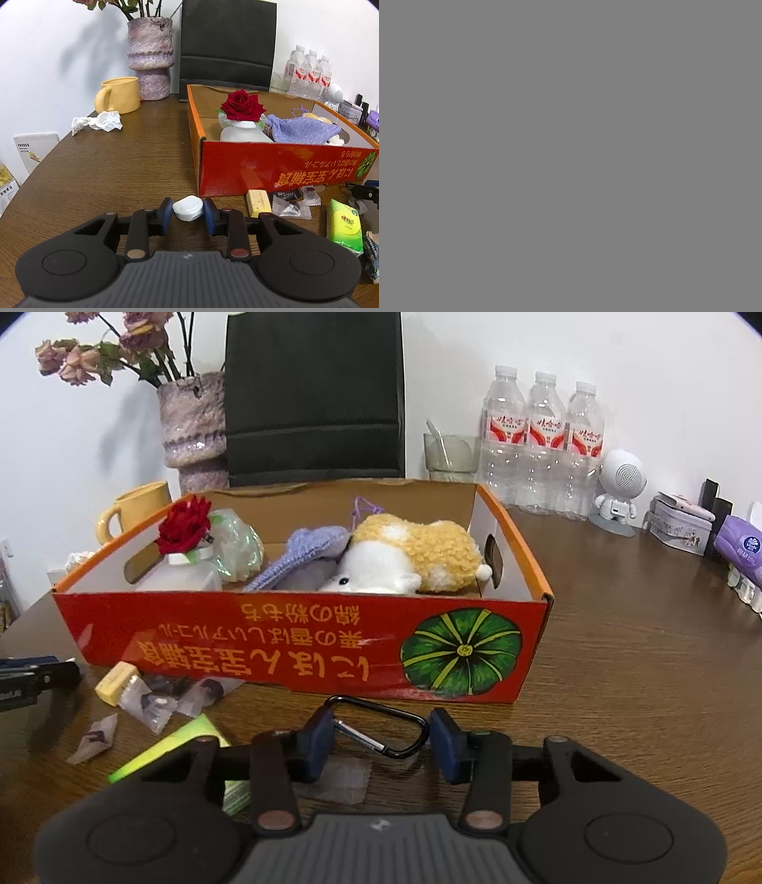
<question>What's the depth to the spot at (110,131)? Measure in centimetres.</question>
<answer>~31.9 cm</answer>
<question>how far is the purple vase near (150,59) from the red cardboard box near (284,166) in real life
Measure in centimetres.</question>
<answer>~40.4 cm</answer>
<question>What's the spatial distance between the purple pouch near (303,130) and the yellow bar near (258,206)? Measure in centimetres.</question>
<answer>~16.7 cm</answer>
